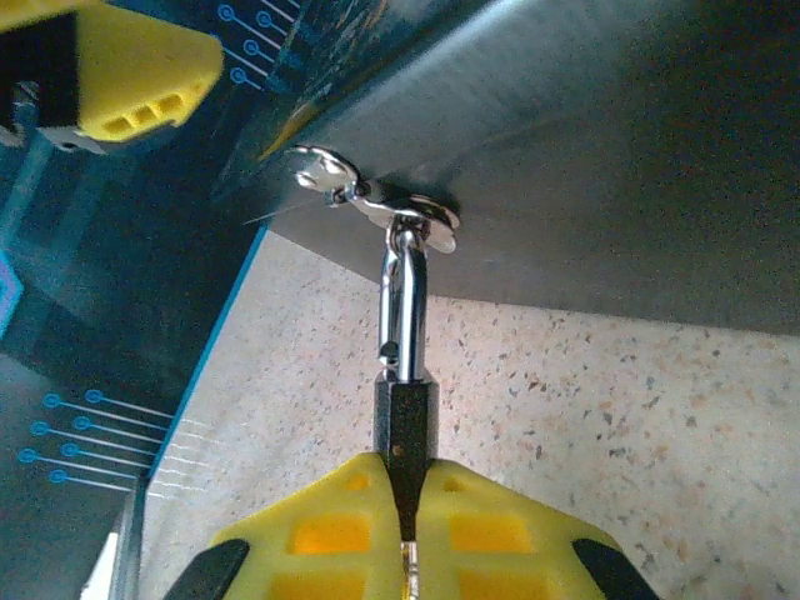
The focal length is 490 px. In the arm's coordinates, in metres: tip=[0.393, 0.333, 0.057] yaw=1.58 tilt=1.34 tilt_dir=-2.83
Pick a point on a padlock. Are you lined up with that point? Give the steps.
Padlock: at (406, 419)
Spot straight below the gripper: (560, 531)
Error right in the image ≈ 0.011 m, ignoring height (the point only appears left of the landing spot because of the viewpoint)
Error up in the image ≈ 0.006 m
Image right, in the arm's axes = (cos(yaw), sin(yaw)) = (cos(1.58), sin(1.58)) = (-0.009, 1.000)
Image up, in the arm's axes = (-sin(yaw), cos(yaw)) = (-1.000, -0.009)
Move = error right * image right + error up * image up = 0.011 * (-0.009, 1.000) + 0.006 * (-1.000, -0.009) = (-0.006, 0.011) m
Goal = tip + move = (0.393, 0.333) + (-0.006, 0.011) = (0.387, 0.344) m
Length of the move = sqrt((-0.006)^2 + 0.011^2) = 0.013 m
Lined up (within 0.02 m)? 0.013 < 0.02, so yes
